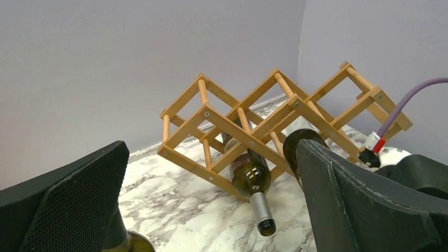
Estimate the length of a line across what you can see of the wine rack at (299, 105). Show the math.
Real span: about 20.2 cm
Edge pixels: (271, 72), (280, 175)
Span in pixels = sqrt((280 - 271)^2 + (175 - 72)^2) = 103 px
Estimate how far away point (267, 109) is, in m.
0.921
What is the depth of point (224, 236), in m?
0.548
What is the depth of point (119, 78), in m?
0.654
